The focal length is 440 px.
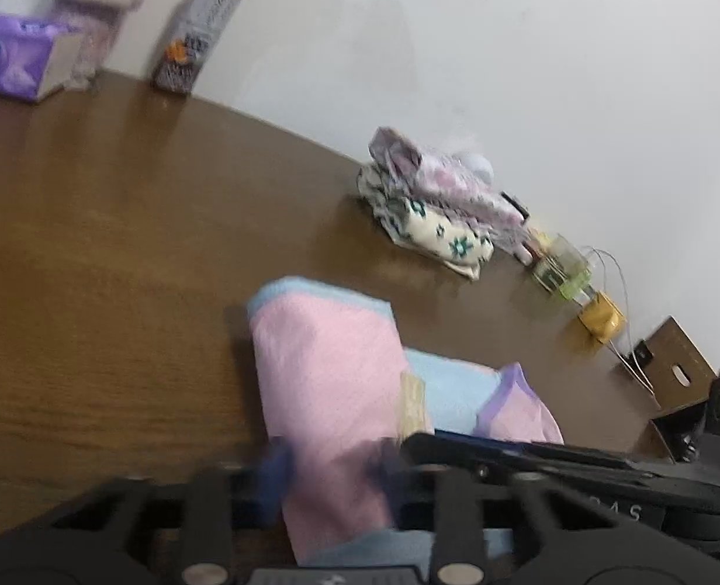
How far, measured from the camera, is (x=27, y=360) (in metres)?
0.133

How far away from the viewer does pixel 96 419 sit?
0.136 meters

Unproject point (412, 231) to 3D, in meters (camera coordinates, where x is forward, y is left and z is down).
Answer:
(0.469, -0.057, -0.066)

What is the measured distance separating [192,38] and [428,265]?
40.8 centimetres

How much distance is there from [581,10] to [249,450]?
925 millimetres

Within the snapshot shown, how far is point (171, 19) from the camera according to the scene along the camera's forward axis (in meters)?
0.472

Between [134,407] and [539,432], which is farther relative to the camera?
[539,432]

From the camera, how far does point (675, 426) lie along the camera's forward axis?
622 millimetres

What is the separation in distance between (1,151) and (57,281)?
150mm

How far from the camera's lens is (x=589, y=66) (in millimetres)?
730

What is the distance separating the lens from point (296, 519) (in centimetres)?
13.7

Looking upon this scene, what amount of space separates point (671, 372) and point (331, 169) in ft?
4.405

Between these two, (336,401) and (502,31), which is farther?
(502,31)

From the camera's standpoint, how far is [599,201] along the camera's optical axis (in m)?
0.987

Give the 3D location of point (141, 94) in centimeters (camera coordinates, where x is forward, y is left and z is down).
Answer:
(44.1, 25.7, -24.9)

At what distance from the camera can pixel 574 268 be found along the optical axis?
853mm

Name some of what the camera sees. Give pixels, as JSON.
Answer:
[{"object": "pink band", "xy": [329, 379]}]

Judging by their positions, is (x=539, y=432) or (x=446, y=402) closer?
(x=446, y=402)
